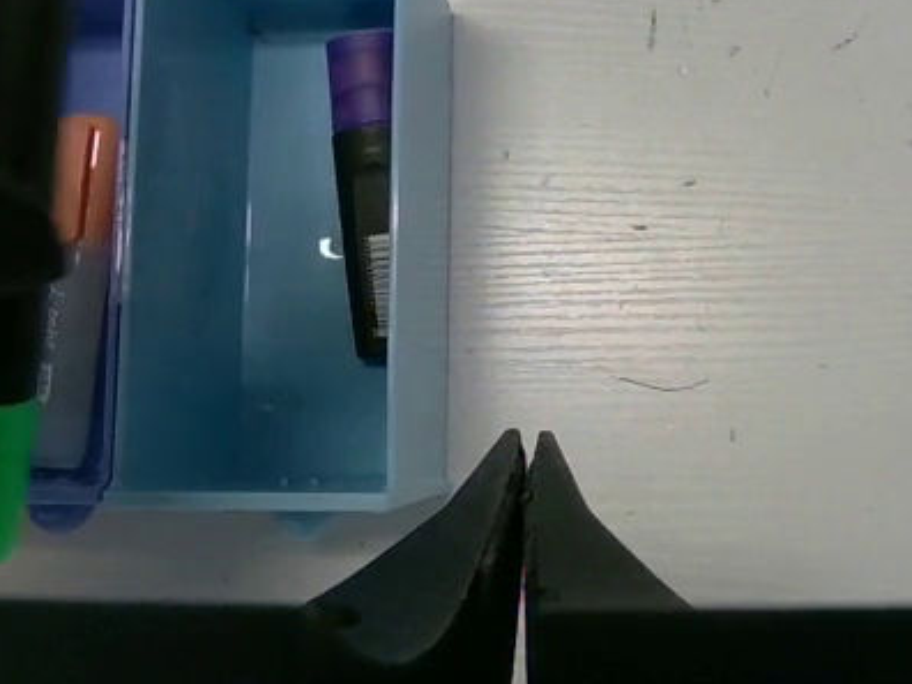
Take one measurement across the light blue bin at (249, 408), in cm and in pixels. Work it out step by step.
Actual span ≈ 9.0 cm
Edge pixels: (130, 194), (448, 199)
Span in the image = √((448 - 130)² + (199 - 194)²) = 318 px
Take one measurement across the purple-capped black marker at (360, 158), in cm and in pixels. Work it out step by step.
Actual span ≈ 10.2 cm
Edge pixels: (360, 33), (360, 355)
Span in the image = 355 - 33 = 322 px
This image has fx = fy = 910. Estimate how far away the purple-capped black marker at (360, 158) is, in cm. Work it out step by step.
Depth = focal length · actual span / span in the image = 910 · 10.2 / 322 = 28.8 cm
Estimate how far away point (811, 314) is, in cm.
28.9
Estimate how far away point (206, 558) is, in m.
0.29
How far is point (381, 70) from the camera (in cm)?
28.3
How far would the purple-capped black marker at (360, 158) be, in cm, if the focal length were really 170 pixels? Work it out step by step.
Depth = focal length · actual span / span in the image = 170 · 10.2 / 322 = 5.4 cm
